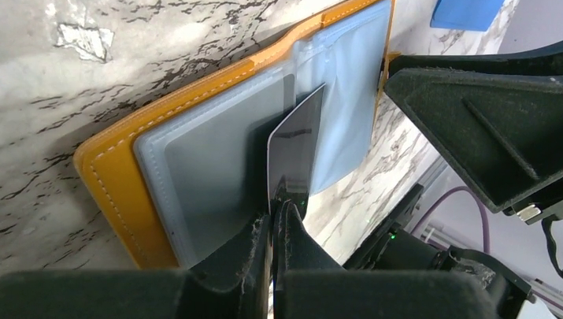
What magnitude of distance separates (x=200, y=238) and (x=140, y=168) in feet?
0.134

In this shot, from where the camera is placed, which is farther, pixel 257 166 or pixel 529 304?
pixel 529 304

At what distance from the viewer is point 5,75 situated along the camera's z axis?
0.228ft

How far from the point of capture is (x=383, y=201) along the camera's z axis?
0.350 meters

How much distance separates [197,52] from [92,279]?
0.262 ft

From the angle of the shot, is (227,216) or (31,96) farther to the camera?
(227,216)

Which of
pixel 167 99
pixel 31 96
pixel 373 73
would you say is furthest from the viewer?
pixel 373 73

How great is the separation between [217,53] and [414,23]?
150 mm

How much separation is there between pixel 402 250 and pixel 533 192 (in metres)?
0.242

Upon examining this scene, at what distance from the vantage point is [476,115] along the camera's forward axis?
15.4cm

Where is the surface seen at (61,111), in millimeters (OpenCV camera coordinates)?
(-51, -11, 80)

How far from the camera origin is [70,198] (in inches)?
3.61

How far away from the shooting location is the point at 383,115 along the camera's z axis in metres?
0.235

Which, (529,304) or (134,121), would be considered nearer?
(134,121)

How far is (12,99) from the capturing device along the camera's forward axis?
7.2 cm

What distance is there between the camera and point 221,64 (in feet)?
0.360

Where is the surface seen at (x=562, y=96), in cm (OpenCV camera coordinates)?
(12.0, -2.7, 14.1)

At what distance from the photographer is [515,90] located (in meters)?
0.146

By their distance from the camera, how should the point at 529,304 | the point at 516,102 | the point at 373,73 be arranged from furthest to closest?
the point at 529,304, the point at 373,73, the point at 516,102

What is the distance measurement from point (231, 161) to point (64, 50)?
59 millimetres

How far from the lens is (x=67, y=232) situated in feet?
0.314

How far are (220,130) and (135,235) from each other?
0.041m

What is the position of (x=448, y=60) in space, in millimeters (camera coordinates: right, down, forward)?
(90, -53, 180)
